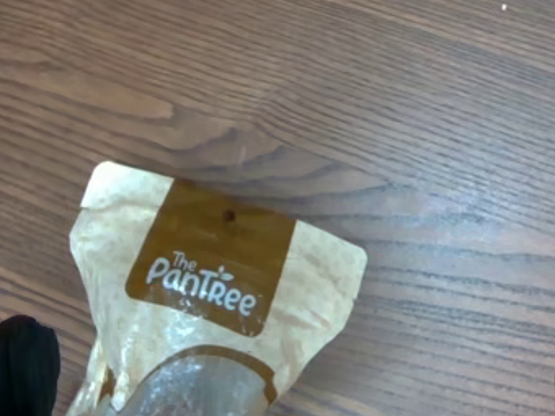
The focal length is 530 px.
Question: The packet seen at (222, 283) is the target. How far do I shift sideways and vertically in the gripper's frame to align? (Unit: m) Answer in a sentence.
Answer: It's 0.037 m to the left and 0.091 m down in the gripper's frame.

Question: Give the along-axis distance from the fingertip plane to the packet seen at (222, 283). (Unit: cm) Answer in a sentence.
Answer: The axial distance from the jaws to the packet seen at (222, 283) is 13.0 cm.

